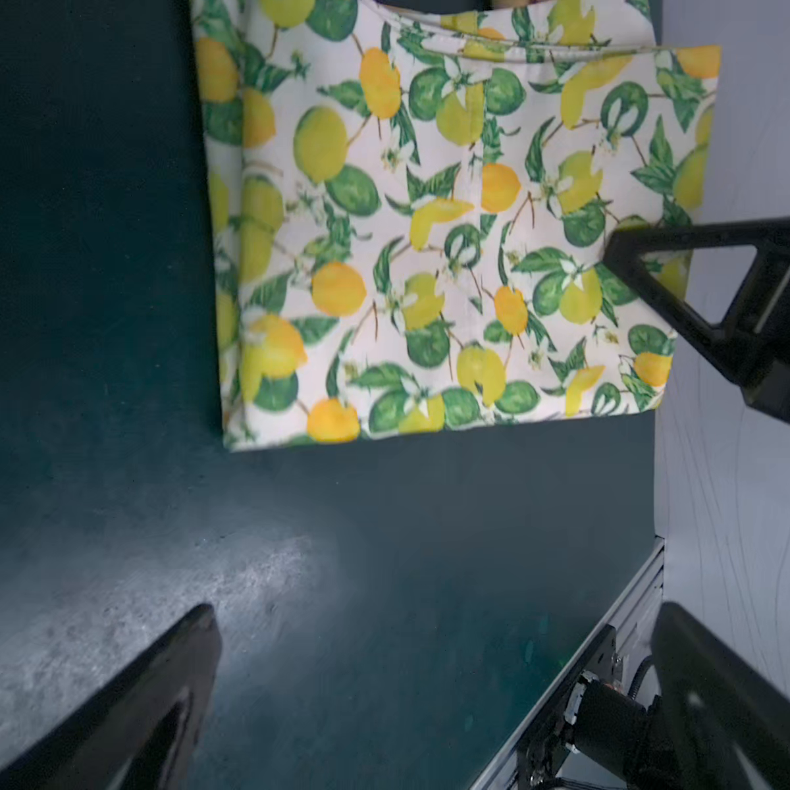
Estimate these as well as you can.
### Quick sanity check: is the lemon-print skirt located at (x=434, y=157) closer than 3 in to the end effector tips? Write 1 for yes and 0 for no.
0

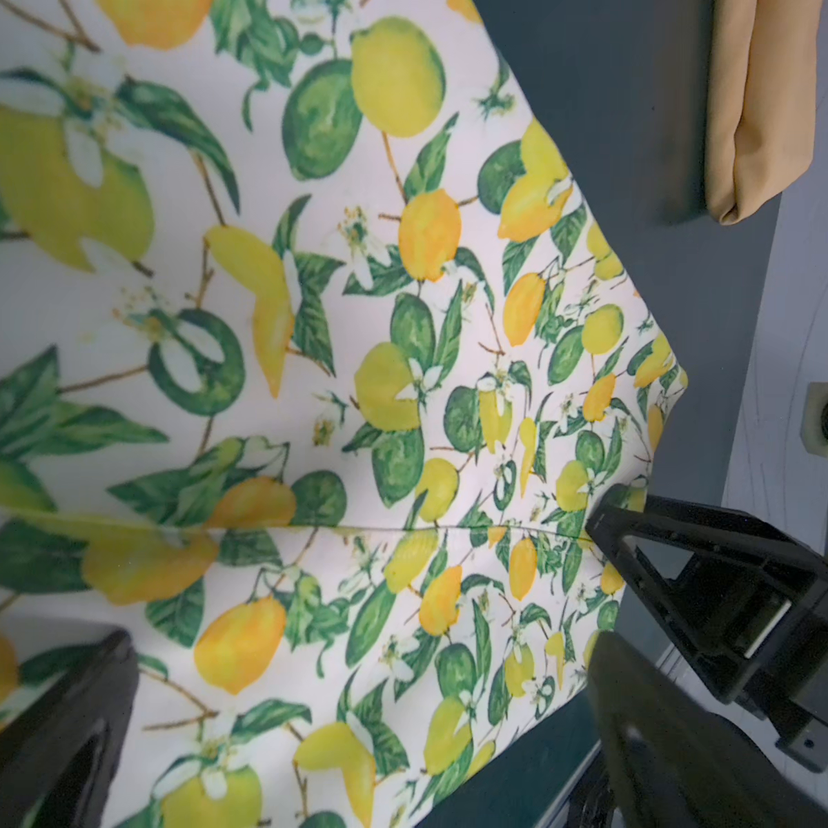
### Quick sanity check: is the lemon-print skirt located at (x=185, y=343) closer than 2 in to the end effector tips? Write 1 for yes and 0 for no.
0

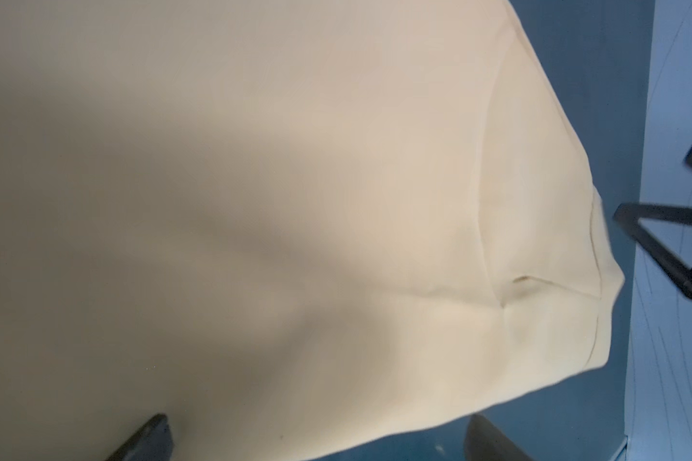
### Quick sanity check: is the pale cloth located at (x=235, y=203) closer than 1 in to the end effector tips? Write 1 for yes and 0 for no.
0

